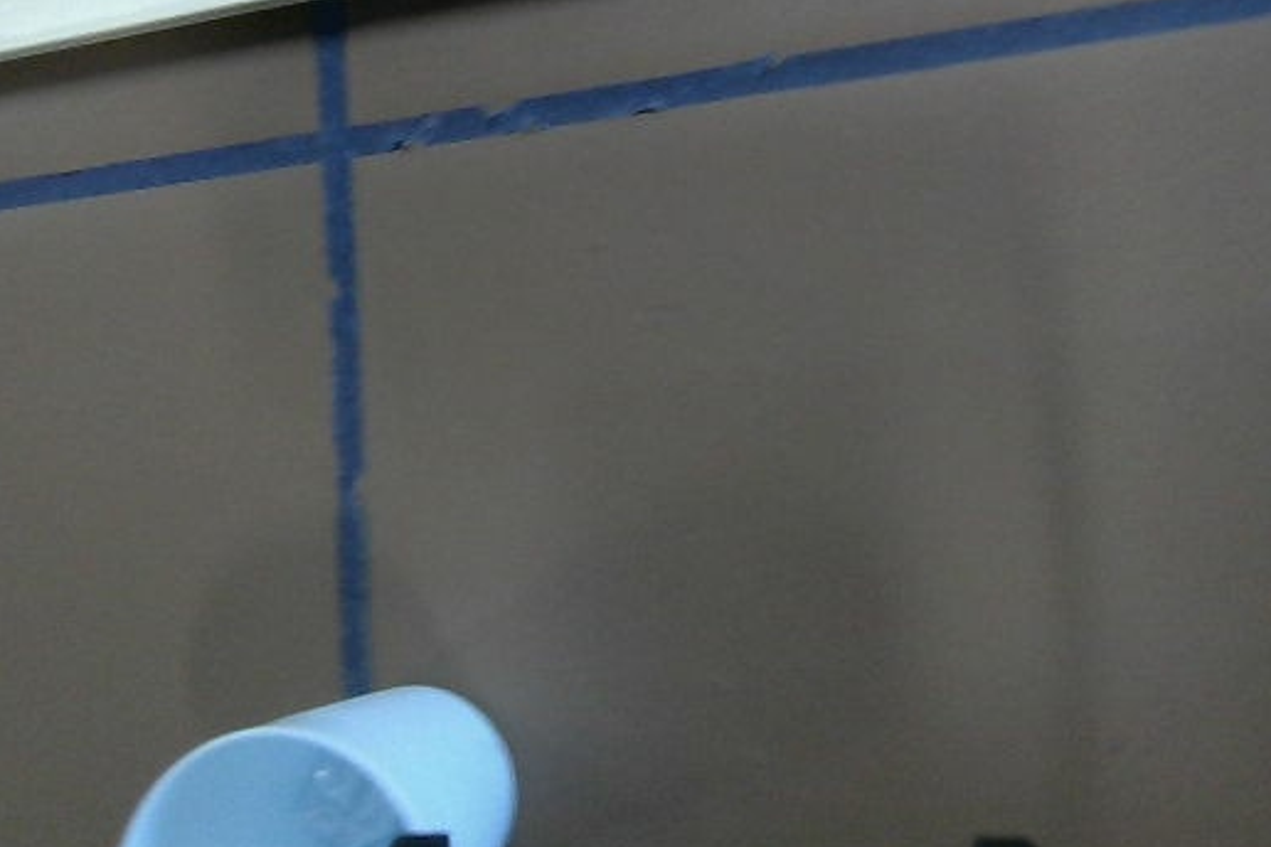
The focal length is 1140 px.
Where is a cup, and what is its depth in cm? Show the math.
Pixel: (267, 796)
Opposite edges: (166, 773), (513, 773)
Apparent size = 513 - 166 = 347 px
Physical size ≈ 9.1 cm
Distance from the camera = focal length × physical size / apparent size = 1140 × 9.1 / 347 = 29.9 cm
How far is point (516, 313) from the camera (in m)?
0.331
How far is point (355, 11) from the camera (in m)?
0.353
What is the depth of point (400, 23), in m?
0.350
